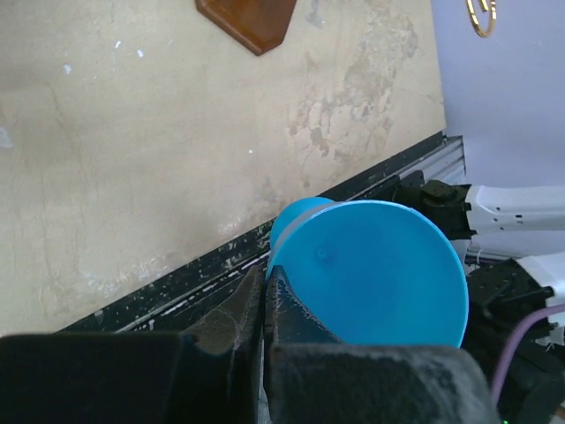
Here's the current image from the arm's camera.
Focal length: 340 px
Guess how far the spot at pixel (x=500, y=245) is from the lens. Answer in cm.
81.3 centimetres
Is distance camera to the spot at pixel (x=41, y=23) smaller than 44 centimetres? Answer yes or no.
Yes
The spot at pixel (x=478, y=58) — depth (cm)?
70.6 centimetres
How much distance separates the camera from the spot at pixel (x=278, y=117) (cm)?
47.2 centimetres
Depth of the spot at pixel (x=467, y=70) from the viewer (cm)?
72.9 centimetres
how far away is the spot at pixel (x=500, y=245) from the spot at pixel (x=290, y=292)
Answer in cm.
87.2 centimetres
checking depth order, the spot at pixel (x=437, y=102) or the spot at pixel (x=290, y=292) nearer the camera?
The spot at pixel (x=290, y=292)
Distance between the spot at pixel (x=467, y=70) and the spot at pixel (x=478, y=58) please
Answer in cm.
3.0 centimetres
